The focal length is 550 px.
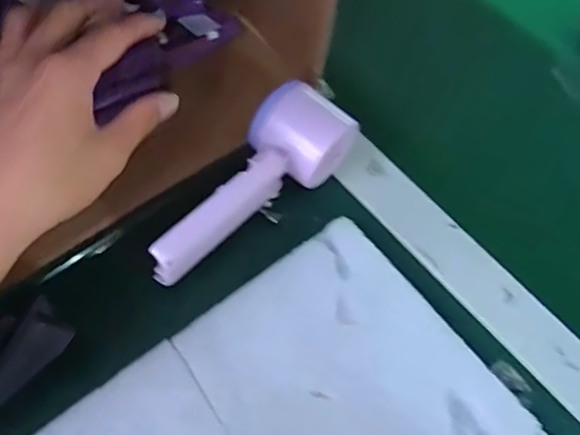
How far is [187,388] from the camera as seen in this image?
309 mm

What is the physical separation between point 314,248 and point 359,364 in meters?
0.08

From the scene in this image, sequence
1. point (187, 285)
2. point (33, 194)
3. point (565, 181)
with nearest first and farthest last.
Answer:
point (33, 194) → point (187, 285) → point (565, 181)

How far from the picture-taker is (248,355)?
0.33 metres

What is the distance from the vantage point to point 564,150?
0.56 meters

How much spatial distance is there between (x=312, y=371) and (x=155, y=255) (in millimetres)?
114

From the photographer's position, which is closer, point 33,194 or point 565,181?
point 33,194

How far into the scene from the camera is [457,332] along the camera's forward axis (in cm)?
35.3

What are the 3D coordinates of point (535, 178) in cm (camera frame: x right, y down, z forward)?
(24.2, -3.8, 56.9)

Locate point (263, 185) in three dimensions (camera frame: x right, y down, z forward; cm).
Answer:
(-1.7, -2.0, 34.9)

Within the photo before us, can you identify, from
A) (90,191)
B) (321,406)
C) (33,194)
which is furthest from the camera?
(321,406)

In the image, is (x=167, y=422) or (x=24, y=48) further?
(x=167, y=422)

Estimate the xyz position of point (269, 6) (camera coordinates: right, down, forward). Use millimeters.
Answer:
(-16, -159, 420)

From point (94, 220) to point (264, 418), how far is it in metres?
0.17

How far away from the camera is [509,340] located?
35.5cm

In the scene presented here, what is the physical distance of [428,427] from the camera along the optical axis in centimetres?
31.5

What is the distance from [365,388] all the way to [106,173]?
0.19m

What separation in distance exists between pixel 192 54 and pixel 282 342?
0.736 feet

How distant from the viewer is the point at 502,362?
35.0 centimetres

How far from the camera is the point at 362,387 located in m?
0.32

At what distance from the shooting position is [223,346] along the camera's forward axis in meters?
0.32

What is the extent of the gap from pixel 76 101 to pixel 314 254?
17.1 centimetres
